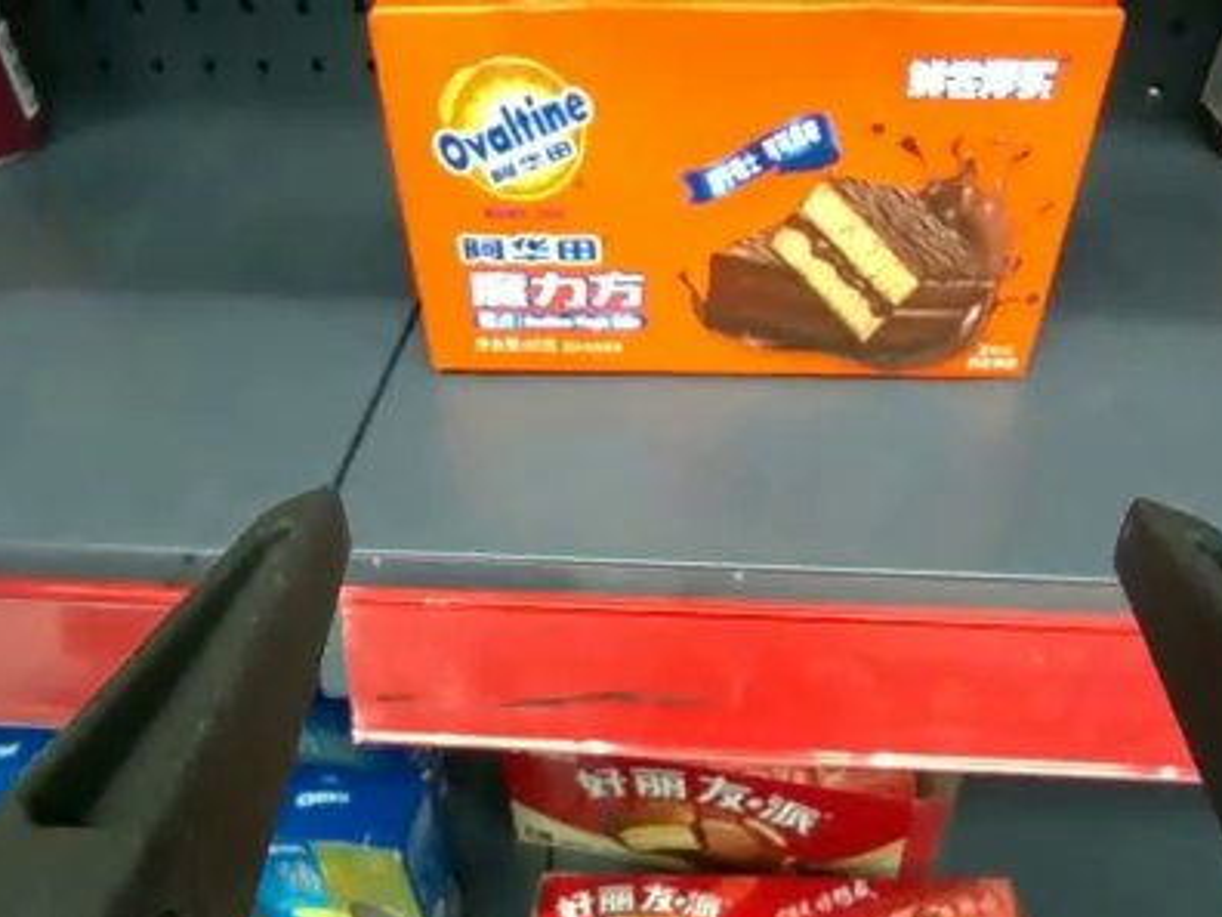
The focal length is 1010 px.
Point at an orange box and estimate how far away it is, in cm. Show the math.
Pixel: (729, 186)
Opposite edges: (399, 188), (1075, 188)
Size in the image = 1075 - 399 = 676 px
Actual size ~ 17.2 cm
Depth = focal length * actual size / size in the image = 1010 * 17.2 / 676 = 25.7 cm
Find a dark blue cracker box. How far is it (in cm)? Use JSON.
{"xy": [359, 893], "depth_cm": 52.2}
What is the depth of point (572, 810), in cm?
59.7
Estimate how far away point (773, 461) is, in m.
0.268
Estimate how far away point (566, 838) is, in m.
0.614
